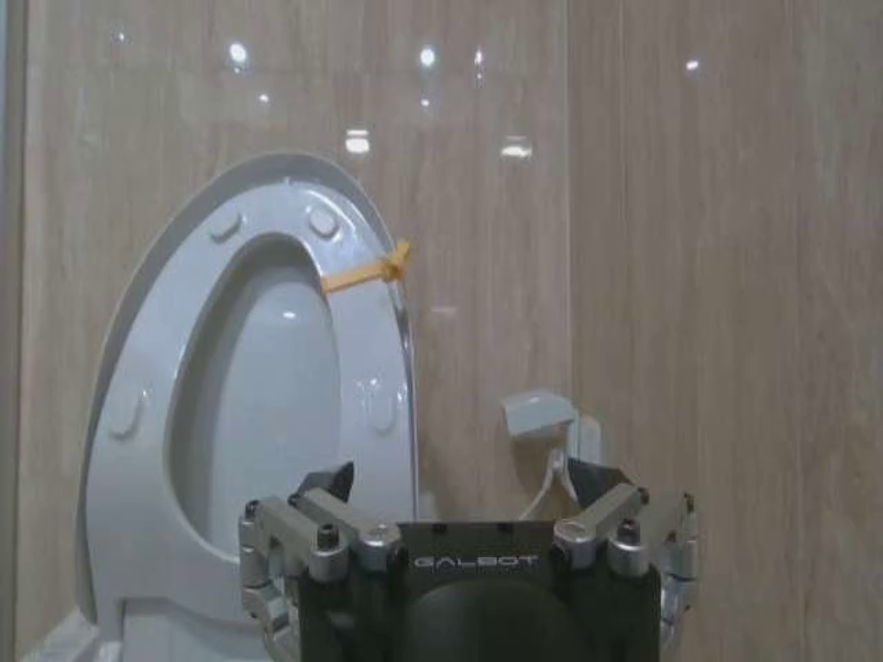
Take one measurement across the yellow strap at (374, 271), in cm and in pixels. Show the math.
Actual span ~ 10.7 cm
Endpoints: (330, 293), (409, 256)
Apparent span = sqrt((409 - 330)**2 + (293 - 256)**2) = 87 px
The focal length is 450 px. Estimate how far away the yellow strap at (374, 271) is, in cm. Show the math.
Depth = focal length * actual span / apparent span = 450 * 10.7 / 87 = 55.3 cm
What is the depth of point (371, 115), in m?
0.889
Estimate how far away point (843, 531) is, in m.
0.291
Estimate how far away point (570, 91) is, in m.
0.879
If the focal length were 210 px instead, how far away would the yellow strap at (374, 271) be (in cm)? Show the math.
Depth = focal length * actual span / apparent span = 210 * 10.7 / 87 = 25.8 cm
